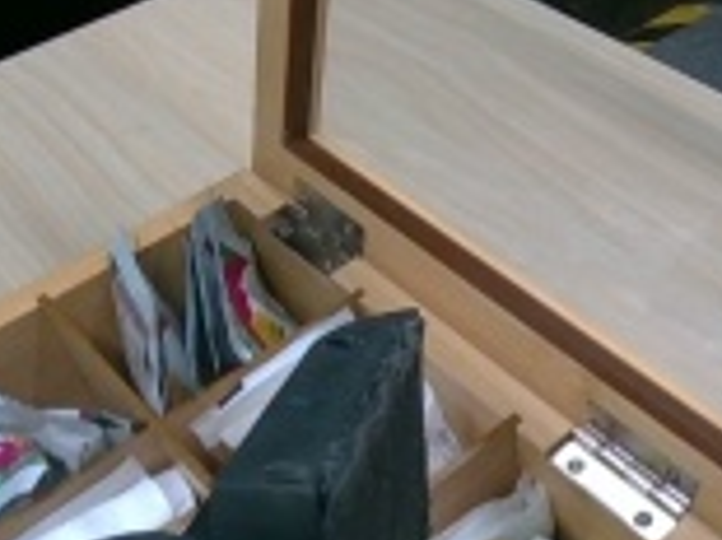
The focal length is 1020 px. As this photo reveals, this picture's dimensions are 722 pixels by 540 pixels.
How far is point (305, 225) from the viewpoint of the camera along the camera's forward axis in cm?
34.8

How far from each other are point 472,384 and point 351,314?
4.7 centimetres

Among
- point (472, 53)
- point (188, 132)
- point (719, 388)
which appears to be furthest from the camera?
point (188, 132)

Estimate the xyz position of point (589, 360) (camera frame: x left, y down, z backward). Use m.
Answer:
(-0.061, 0.024, -0.262)

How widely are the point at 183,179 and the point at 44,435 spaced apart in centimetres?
21.7

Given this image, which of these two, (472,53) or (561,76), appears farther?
(472,53)

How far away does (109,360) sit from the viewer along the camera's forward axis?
0.348 m

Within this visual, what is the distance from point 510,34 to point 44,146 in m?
0.327

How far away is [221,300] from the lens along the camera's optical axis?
315 millimetres

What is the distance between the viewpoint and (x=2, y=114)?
0.560 metres

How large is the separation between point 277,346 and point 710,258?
0.132m

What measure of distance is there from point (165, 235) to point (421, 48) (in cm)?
11.0

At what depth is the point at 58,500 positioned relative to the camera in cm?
28.1

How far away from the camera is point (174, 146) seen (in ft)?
1.696

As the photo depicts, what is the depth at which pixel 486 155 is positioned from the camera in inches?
11.16

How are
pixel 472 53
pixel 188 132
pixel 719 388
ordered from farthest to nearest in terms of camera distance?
pixel 188 132 > pixel 472 53 > pixel 719 388

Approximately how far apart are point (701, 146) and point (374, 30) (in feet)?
0.390

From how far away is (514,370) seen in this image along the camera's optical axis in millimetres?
281

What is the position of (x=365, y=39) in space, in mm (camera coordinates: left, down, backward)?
(-3, -69, -313)

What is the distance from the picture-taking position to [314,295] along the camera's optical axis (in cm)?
33.8

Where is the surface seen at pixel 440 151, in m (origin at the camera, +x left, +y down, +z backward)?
(-0.024, -0.034, -0.298)

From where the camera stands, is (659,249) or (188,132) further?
(188,132)
